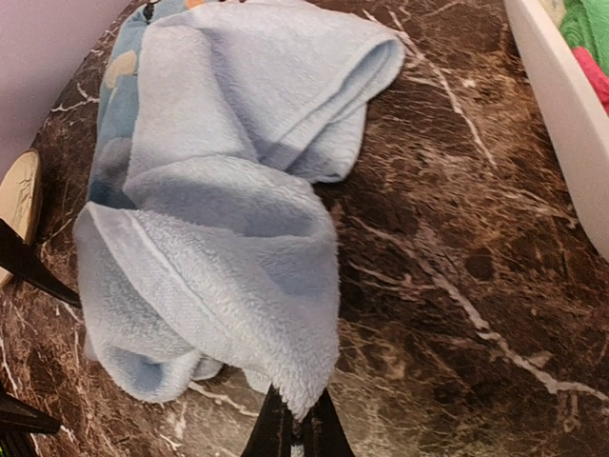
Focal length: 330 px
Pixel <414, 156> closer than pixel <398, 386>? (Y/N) N.
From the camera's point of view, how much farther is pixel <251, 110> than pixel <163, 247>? About 90 mm.
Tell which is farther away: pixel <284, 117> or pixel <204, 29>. Pixel <204, 29>.
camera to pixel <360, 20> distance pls About 175 mm.
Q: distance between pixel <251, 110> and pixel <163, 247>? About 121 mm.
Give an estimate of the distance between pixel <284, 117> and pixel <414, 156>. About 81 mm.
